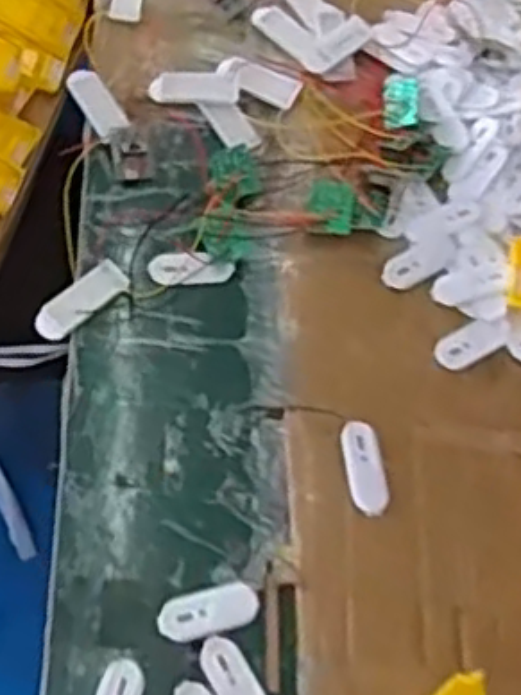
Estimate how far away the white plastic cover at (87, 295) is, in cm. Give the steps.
Opposite edges: (38, 334), (122, 270)
Real span ≈ 6.0 cm
Span in the image = √((122 − 38)² + (334 − 270)²) = 106 px
Focal length ≈ 1030 px
Depth = focal length × real span ÷ span in the image = 1030 × 6.0 ÷ 106 = 58.3 cm
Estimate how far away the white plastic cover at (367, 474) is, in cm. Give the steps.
Opposite edges: (354, 420), (373, 517)
Real span ≈ 5.4 cm
Span in the image = √((373 − 354)² + (517 − 420)²) = 99 px
Depth = focal length × real span ÷ span in the image = 1030 × 5.4 ÷ 99 = 56.2 cm
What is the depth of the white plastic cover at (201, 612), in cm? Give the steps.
Opposite edges: (157, 627), (258, 597)
Real span ≈ 5.2 cm
Span in the image = √((258 − 157)² + (627 − 597)²) = 105 px
Depth = focal length × real span ÷ span in the image = 1030 × 5.2 ÷ 105 = 51.0 cm
